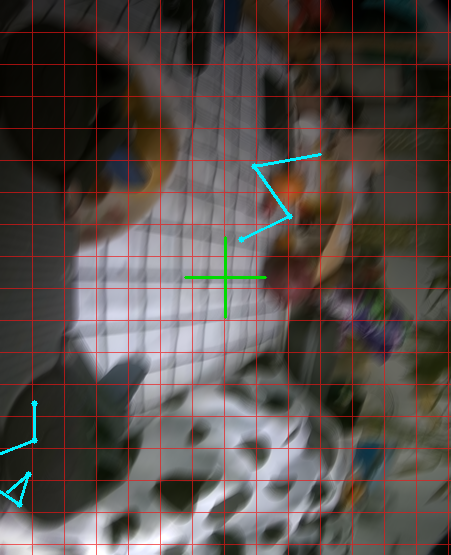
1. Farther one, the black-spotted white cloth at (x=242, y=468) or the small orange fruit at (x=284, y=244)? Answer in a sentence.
Of the two, the black-spotted white cloth at (x=242, y=468) and the small orange fruit at (x=284, y=244), the farther is the small orange fruit.
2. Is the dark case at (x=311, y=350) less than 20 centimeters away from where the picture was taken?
No
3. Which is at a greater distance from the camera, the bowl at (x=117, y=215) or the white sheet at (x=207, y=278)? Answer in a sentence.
Of the bowl at (x=117, y=215) and the white sheet at (x=207, y=278), the camera is farther from the white sheet.
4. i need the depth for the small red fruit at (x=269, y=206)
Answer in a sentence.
Looking through the camera, the small red fruit at (x=269, y=206) is about 35.2 centimeters away.
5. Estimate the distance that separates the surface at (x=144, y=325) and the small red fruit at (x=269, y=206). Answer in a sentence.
The segment joining the surface at (x=144, y=325) and the small red fruit at (x=269, y=206) has a length of 23.4 centimeters.
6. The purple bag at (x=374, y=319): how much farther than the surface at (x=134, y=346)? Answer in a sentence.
The depth gap between the surface at (x=134, y=346) and the farther purple bag at (x=374, y=319) is 15.8 centimeters.
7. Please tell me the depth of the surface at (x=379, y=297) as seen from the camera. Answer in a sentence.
From where the picture was taken, the surface at (x=379, y=297) is about 38.7 centimeters away.
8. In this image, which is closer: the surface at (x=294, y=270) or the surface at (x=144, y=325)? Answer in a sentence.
Between the surface at (x=294, y=270) and the surface at (x=144, y=325), the one more in the foreground is the surface at (x=144, y=325).
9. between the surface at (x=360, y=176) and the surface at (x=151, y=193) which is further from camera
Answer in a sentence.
Between the surface at (x=151, y=193) and the surface at (x=360, y=176), the one that lies farther from the camera is the surface at (x=360, y=176).
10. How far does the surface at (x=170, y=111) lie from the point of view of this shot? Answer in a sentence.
From the viewpoint of this photo, the surface at (x=170, y=111) is 20.2 centimeters away.
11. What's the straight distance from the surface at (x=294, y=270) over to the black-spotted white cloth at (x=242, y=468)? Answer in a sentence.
The surface at (x=294, y=270) and the black-spotted white cloth at (x=242, y=468) sit about 27.3 centimeters from each other.
